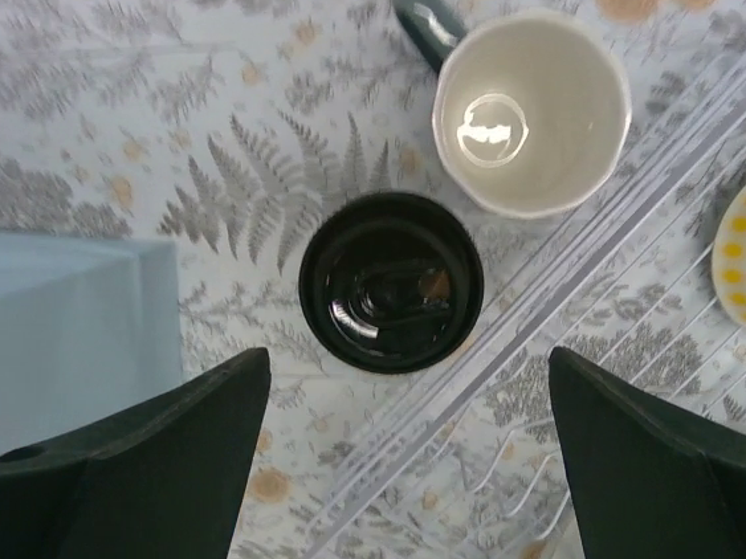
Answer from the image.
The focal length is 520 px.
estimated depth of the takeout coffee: 24.0 cm
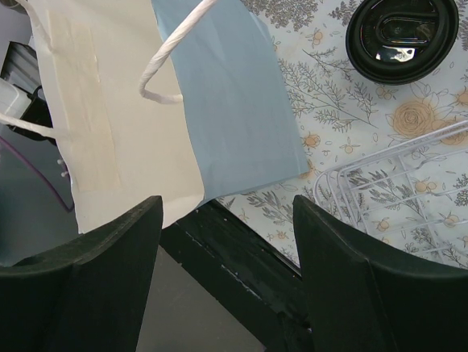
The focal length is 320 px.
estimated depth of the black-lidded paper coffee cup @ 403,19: 26.9 cm
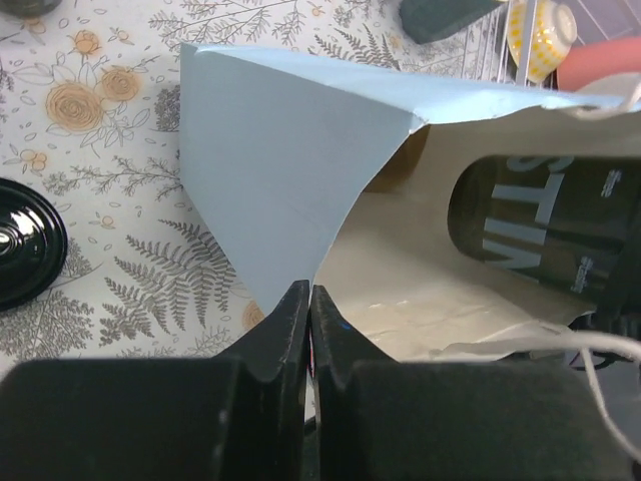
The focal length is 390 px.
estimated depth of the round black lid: 26.9 cm
